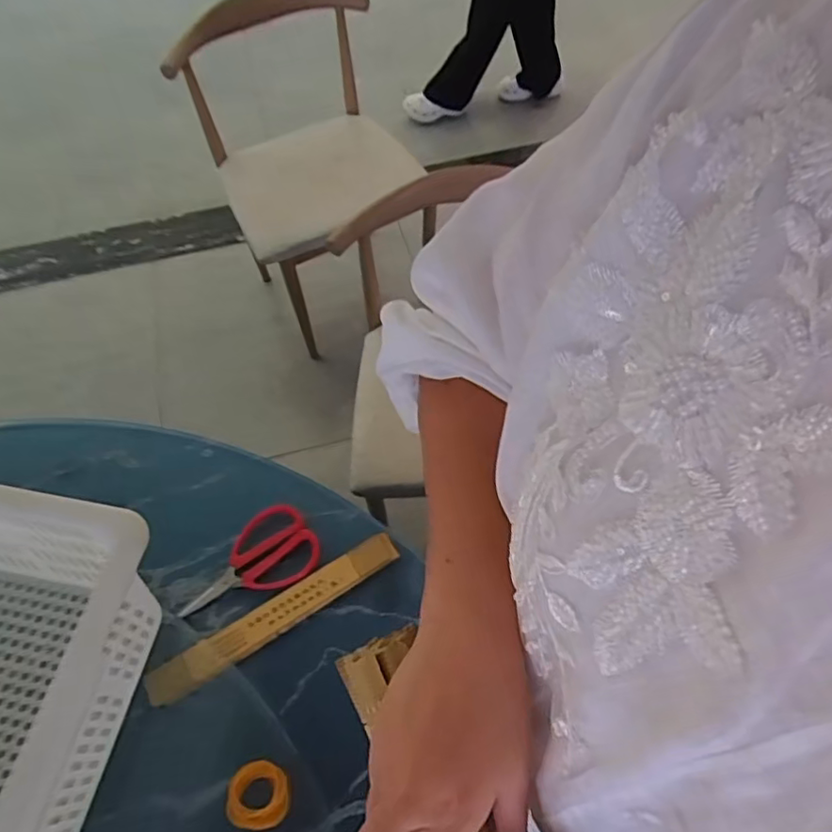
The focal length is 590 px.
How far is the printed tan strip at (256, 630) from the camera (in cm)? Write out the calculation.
Edges: (147, 697), (392, 543)
Actual span ≈ 29.6 cm
Span in pixels = √((392 - 147)² + (697 - 543)²) = 289 px
Distance from the camera = focal length × actual span / span in pixels = 590 × 29.6 / 289 = 60.4 cm
